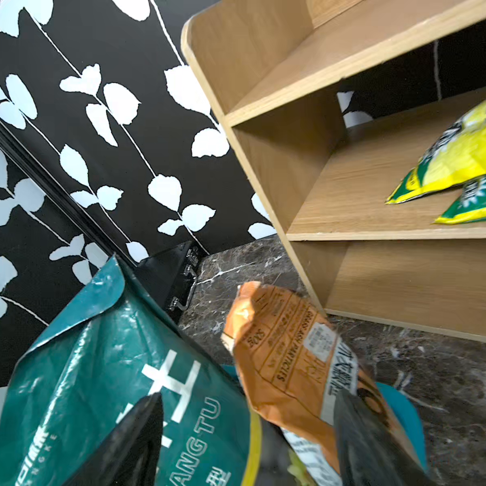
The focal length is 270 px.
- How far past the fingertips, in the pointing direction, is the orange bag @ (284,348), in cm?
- 7.1 cm
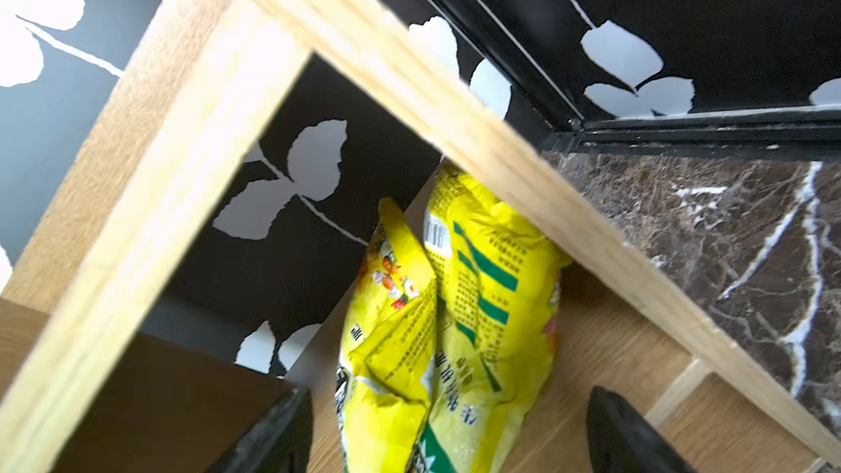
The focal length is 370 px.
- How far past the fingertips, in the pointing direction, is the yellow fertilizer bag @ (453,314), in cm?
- 4.9 cm
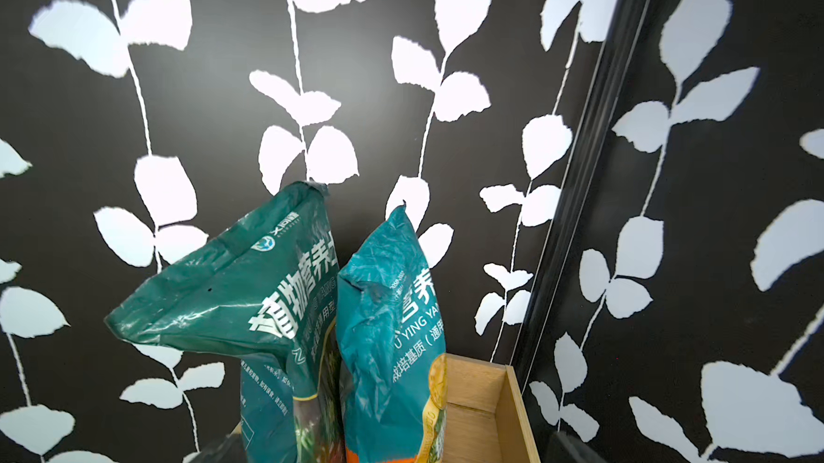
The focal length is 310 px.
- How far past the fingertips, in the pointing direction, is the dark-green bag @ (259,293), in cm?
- 11.9 cm
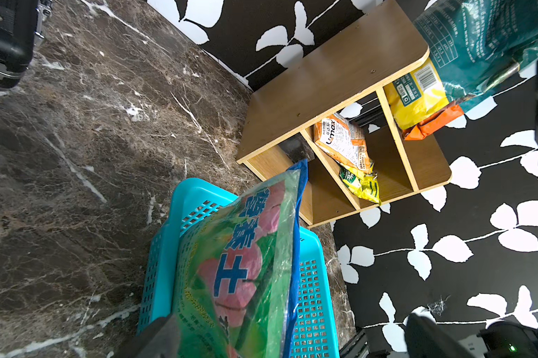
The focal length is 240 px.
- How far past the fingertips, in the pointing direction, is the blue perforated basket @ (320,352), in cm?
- 19.8 cm
